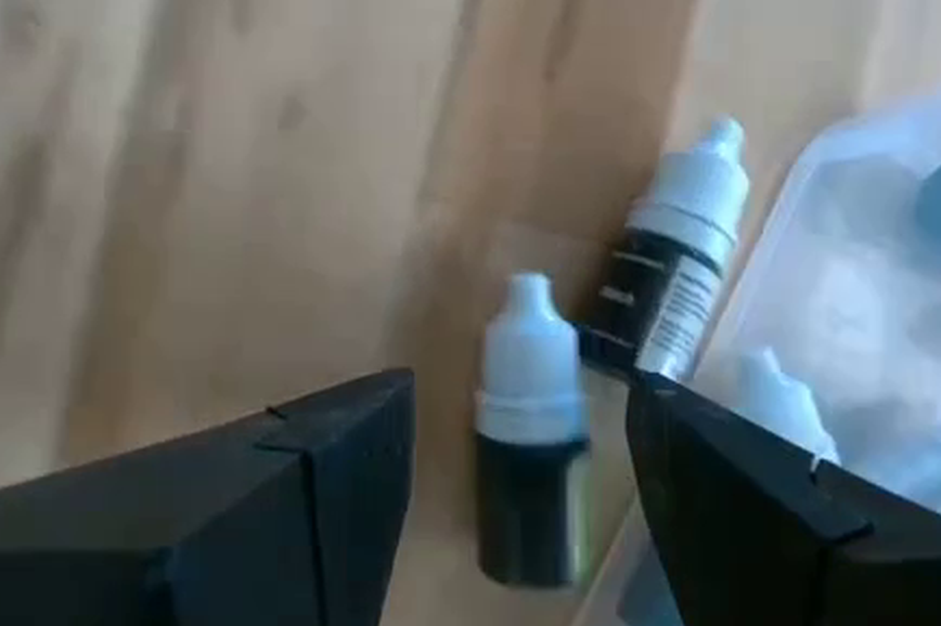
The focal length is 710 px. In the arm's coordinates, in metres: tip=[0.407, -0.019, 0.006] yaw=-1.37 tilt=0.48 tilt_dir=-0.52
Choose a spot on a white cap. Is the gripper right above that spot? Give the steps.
White cap: at (530, 414)
Spot straight below the gripper: (534, 401)
Error right in the image ≈ -0.004 m
Error up in the image ≈ 0.000 m
Image right, in the arm's axes = (cos(yaw), sin(yaw)) = (cos(-1.37), sin(-1.37)) = (0.199, -0.980)
Image up, in the arm's axes = (-sin(yaw), cos(yaw)) = (0.980, 0.199)
Move = error right × image right + error up × image up = -0.004 × (0.199, -0.980) + 0.000 × (0.980, 0.199) = (-0.001, 0.004) m
Goal = tip + move = (0.407, -0.019) + (-0.001, 0.004) = (0.406, -0.015) m
Length of the move = √((-0.001)² + 0.004²) = 0.004 m
Lined up (within 0.02 m)? 0.004 < 0.02, so yes
